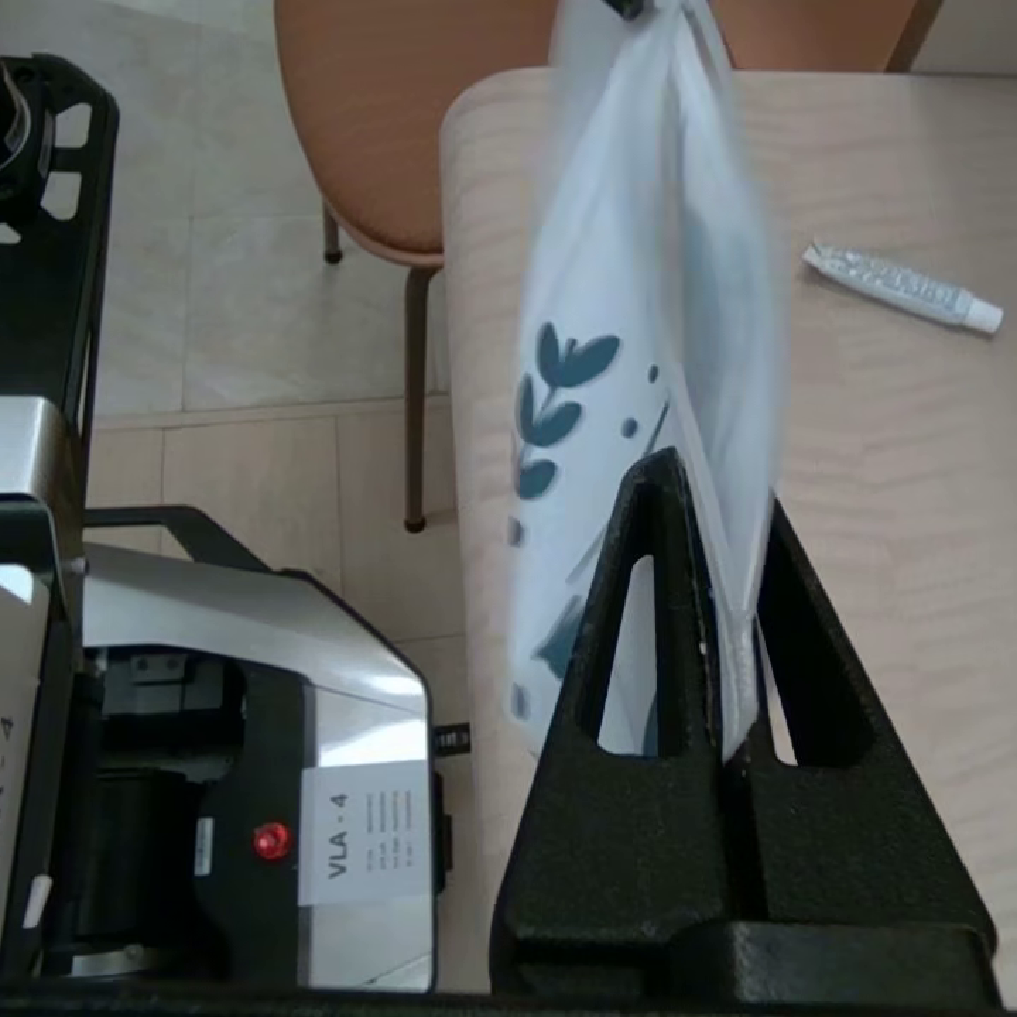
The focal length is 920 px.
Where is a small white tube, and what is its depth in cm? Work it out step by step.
Location: (883, 280)
Edge pixels: (804, 252), (1001, 324)
Span in pixels = sqrt((1001 - 804)**2 + (324 - 252)**2) = 210 px
Real span ~ 7.4 cm
Distance = focal length * real span / span in pixels = 920 * 7.4 / 210 = 32.4 cm
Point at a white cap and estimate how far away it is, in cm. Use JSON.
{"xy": [983, 315], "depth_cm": 32.5}
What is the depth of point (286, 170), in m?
1.331
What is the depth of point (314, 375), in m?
1.190
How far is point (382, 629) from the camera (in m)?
1.053
